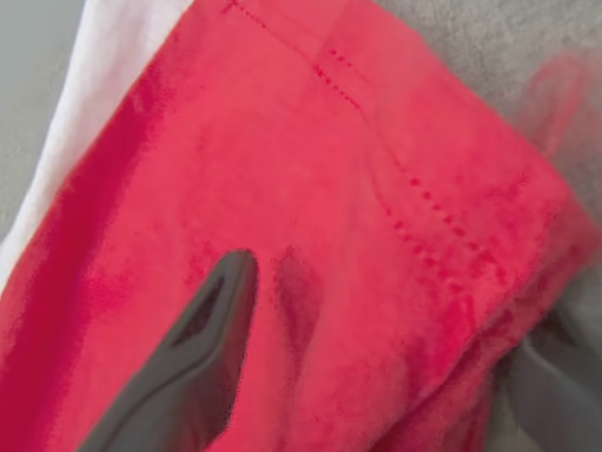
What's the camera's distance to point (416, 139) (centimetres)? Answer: 8.1
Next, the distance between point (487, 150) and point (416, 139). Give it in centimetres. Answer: 1.1
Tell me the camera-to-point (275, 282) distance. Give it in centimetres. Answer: 11.4
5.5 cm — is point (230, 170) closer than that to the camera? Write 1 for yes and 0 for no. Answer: 0
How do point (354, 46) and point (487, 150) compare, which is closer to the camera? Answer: point (487, 150)
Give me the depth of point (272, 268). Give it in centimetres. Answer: 11.5
